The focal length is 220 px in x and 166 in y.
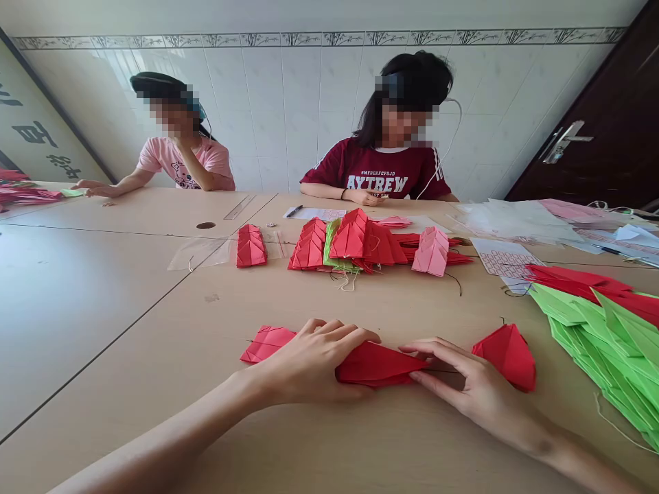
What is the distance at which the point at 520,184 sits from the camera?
198.2cm

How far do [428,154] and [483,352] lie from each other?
35.51 inches

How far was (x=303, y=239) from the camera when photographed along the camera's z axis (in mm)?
488

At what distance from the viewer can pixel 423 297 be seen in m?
0.389

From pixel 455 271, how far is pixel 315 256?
0.299 meters

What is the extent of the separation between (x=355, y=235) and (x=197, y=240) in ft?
1.313

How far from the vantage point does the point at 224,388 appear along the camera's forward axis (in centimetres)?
18.8

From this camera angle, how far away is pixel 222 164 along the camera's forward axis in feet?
3.110

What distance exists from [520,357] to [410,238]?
340mm

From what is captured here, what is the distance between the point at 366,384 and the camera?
0.750 feet

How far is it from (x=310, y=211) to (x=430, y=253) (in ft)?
1.437

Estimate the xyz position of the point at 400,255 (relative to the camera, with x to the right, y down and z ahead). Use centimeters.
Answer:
(14.6, 2.4, 45.9)

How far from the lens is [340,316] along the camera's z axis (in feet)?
1.101

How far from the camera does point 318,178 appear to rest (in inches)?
35.42

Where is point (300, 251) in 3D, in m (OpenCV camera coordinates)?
(-0.062, 0.012, 0.451)

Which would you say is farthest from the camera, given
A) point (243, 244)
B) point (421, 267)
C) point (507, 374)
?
point (243, 244)

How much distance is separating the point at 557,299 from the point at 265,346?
43.8 cm

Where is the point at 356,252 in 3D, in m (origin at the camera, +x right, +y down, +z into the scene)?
(0.049, 0.012, 0.399)

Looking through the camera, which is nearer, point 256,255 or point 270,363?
point 270,363

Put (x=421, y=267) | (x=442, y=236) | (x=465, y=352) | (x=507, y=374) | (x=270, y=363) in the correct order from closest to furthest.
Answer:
1. (x=270, y=363)
2. (x=465, y=352)
3. (x=507, y=374)
4. (x=421, y=267)
5. (x=442, y=236)

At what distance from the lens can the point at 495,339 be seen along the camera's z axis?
30.1cm

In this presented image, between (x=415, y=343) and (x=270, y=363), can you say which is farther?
(x=415, y=343)

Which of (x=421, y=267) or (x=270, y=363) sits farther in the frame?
(x=421, y=267)
